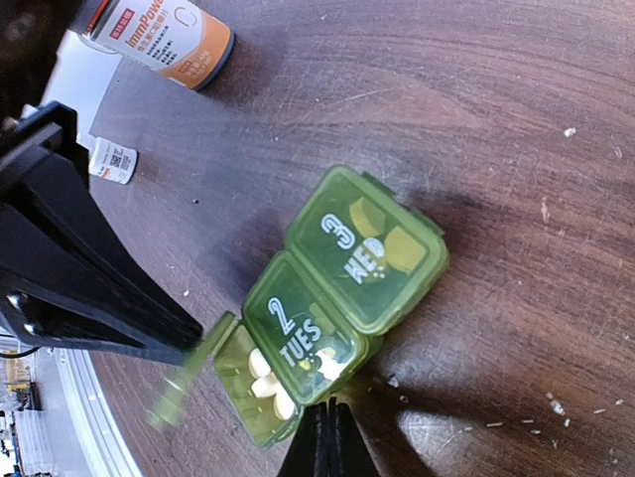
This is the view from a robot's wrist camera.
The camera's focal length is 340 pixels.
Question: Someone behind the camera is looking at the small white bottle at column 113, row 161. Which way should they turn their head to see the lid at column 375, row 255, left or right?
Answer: Right

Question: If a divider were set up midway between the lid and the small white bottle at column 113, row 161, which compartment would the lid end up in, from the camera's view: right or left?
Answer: Right

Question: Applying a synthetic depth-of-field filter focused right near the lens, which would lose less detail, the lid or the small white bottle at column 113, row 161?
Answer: The lid

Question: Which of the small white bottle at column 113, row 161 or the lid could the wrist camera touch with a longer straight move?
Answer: The small white bottle

